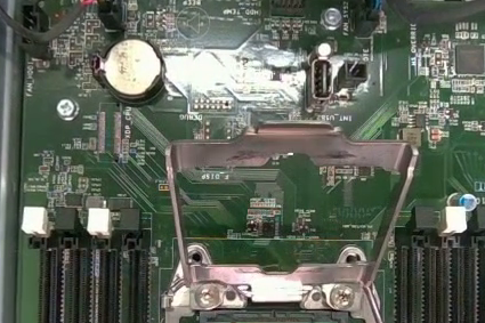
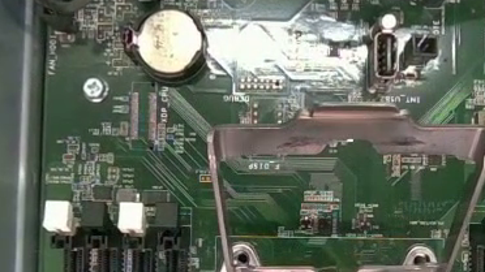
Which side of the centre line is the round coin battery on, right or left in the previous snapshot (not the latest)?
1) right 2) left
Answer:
2
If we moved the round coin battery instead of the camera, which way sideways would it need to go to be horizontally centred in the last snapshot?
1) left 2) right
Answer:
2
